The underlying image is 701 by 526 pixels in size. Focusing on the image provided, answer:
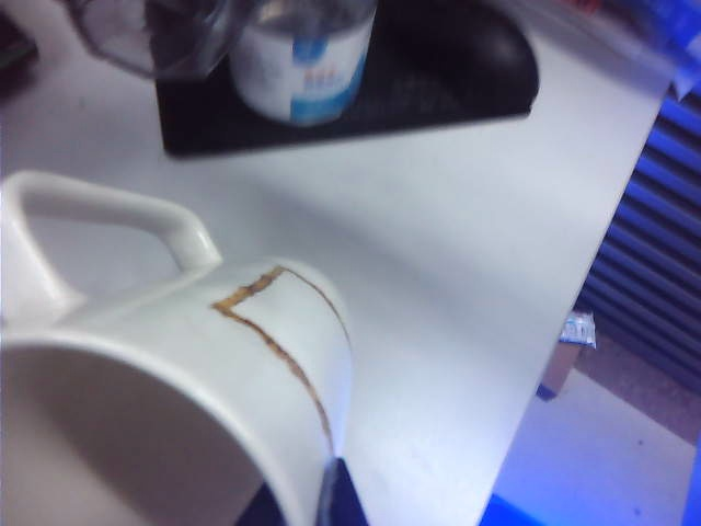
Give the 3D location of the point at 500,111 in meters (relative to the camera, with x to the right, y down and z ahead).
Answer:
(0.099, -0.109, 0.354)

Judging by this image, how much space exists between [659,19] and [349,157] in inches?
9.96

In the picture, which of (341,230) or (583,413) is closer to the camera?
(341,230)

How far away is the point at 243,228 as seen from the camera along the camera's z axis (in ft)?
0.925

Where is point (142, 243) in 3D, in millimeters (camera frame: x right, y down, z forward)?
(-116, -11, 268)

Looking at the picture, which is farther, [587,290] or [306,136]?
[587,290]

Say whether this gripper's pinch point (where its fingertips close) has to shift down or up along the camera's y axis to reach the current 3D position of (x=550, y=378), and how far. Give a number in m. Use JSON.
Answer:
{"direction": "down", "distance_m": 0.203}

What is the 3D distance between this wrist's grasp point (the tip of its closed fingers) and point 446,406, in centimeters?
17.2

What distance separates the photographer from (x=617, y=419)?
107.1cm

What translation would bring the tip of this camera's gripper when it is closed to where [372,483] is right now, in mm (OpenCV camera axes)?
(15, 64, 137)

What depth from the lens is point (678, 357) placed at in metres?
1.093

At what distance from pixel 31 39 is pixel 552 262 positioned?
32.9 centimetres

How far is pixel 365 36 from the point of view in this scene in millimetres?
288

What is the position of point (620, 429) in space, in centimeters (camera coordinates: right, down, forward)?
(55.4, 35.0, 106.3)

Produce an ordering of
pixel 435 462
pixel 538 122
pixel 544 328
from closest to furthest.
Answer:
pixel 435 462
pixel 544 328
pixel 538 122

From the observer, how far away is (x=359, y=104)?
33.8 centimetres

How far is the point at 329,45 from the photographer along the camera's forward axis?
10.49 inches

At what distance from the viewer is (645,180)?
847mm

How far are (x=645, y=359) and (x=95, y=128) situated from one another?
47.85 inches

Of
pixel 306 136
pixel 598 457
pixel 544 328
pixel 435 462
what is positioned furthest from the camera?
pixel 598 457

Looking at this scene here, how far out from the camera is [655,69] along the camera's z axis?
1.348 ft

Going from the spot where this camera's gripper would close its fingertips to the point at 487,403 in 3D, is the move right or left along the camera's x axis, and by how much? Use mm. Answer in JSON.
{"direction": "right", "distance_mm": 76}

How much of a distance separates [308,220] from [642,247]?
0.862 metres

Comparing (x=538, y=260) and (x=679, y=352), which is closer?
(x=538, y=260)

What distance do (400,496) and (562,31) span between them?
1.258ft

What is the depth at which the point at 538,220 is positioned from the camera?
12.59 inches

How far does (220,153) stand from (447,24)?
0.577 feet
